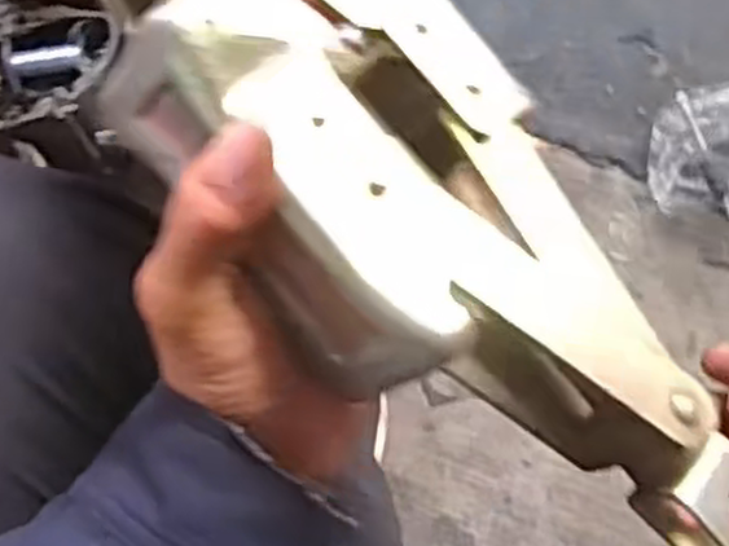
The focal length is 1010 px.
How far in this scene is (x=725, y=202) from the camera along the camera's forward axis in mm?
706

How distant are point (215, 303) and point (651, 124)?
521 mm

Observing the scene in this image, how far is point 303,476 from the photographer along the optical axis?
0.319 meters

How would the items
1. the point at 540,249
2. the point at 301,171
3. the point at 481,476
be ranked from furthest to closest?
the point at 481,476 → the point at 540,249 → the point at 301,171

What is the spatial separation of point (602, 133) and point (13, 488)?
1.739ft

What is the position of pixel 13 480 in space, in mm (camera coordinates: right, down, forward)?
(-112, 67, 314)

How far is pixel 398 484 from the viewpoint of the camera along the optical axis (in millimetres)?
721

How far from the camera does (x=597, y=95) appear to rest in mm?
733

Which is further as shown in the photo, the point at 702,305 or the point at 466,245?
the point at 702,305

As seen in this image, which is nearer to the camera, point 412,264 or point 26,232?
point 412,264

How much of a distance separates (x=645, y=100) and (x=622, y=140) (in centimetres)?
3.2

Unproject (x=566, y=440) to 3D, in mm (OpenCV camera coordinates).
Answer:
(64, 54, 337)

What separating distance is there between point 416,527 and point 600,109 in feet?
1.053

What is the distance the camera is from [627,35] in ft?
2.404

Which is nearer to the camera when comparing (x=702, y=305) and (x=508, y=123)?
(x=508, y=123)

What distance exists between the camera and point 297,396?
1.016 feet

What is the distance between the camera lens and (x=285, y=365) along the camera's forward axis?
1.003 ft

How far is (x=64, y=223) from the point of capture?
337 millimetres

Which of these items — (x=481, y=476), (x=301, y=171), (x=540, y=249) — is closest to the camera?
(x=301, y=171)

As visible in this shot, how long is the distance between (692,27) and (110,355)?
548 millimetres

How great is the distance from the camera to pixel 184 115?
278 mm

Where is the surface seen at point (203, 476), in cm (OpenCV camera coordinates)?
(-4.8, 6.1, 29.7)

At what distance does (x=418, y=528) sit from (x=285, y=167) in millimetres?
499
